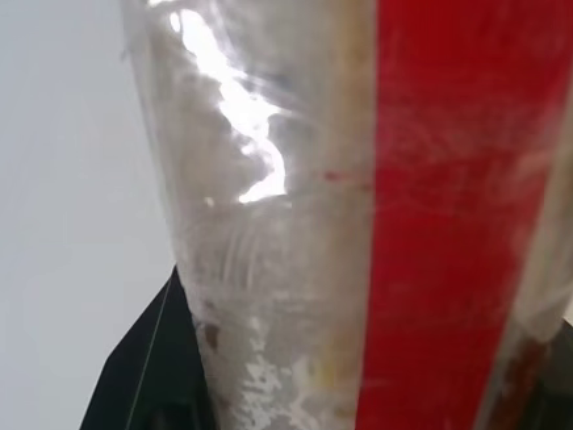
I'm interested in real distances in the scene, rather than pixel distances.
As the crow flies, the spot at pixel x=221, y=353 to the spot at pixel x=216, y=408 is 0.7 centimetres.
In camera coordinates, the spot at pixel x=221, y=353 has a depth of 6.9 centimetres.
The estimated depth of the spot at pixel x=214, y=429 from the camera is 6.8 centimetres.
